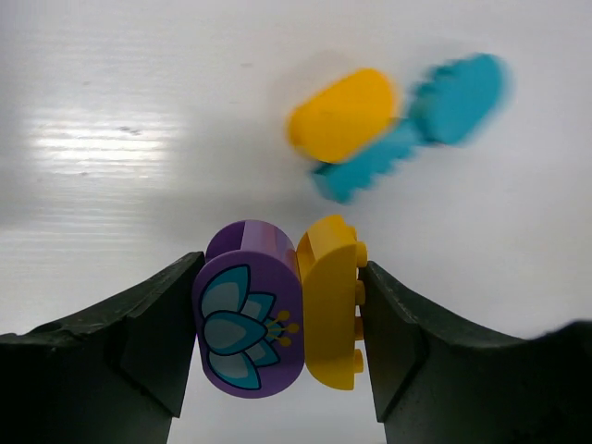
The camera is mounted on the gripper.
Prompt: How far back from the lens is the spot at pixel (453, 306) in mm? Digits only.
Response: 283

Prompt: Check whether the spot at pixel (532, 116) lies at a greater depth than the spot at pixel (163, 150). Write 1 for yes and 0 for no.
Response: 1

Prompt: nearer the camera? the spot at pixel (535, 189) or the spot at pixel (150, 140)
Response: spot at pixel (150, 140)

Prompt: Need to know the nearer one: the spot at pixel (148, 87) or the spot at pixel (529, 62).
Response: spot at pixel (148, 87)

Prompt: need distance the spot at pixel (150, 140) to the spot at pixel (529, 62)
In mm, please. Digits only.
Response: 267

